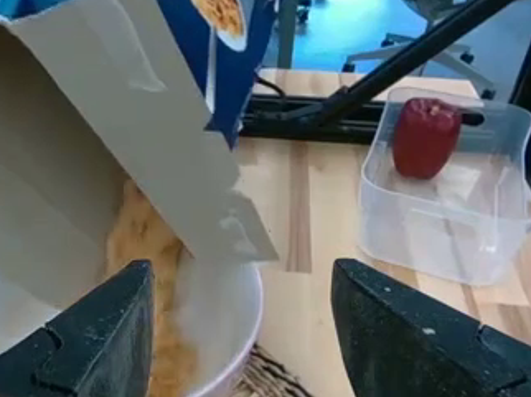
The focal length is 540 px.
Estimate the straight-line distance from the gripper tips to the bowl at (x=215, y=326). Use centimeters. Format: JSON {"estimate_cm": 27.3}
